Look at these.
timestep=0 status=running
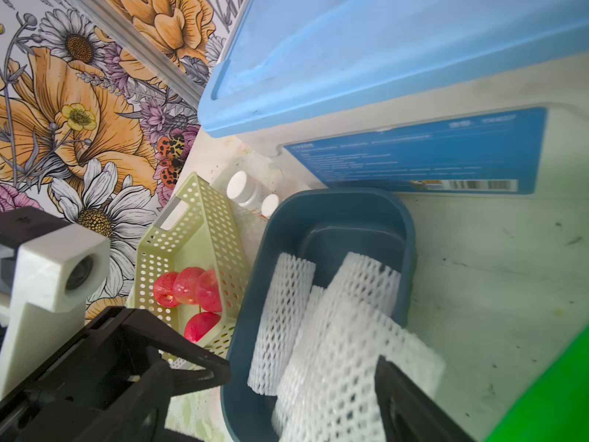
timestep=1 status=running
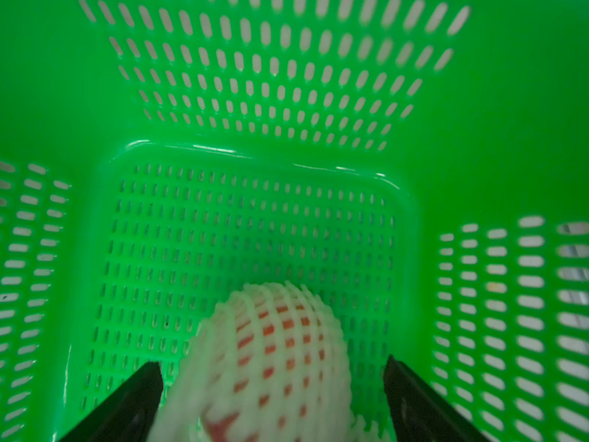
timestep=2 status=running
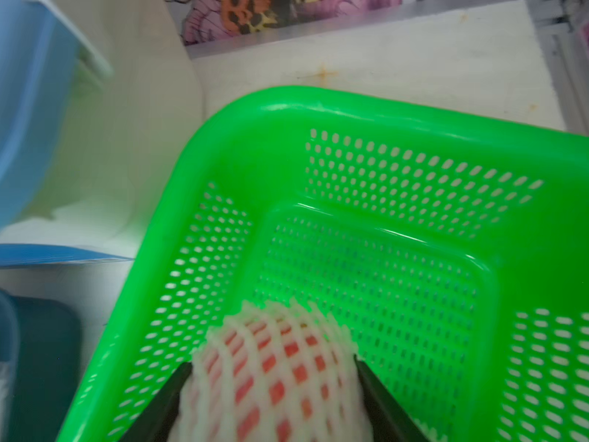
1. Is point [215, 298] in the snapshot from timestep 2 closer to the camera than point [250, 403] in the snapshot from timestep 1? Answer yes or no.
No.
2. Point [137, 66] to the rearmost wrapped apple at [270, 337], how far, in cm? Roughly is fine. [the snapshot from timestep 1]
12 centimeters.
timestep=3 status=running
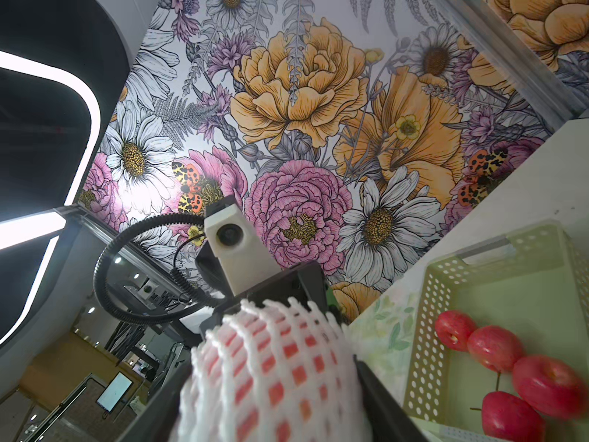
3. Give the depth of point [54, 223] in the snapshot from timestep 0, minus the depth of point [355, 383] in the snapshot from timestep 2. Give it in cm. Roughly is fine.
4 centimeters.
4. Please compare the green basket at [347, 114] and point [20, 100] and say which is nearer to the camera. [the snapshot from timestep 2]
Point [20, 100].
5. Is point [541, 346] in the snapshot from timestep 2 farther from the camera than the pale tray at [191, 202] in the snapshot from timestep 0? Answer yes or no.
No.
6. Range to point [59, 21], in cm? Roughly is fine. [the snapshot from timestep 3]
138 centimeters.
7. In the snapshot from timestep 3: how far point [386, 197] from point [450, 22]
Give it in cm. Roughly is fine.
39 centimeters.
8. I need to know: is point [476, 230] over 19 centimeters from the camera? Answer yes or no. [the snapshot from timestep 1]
No.
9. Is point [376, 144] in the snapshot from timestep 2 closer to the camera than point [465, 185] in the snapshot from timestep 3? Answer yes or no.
Yes.
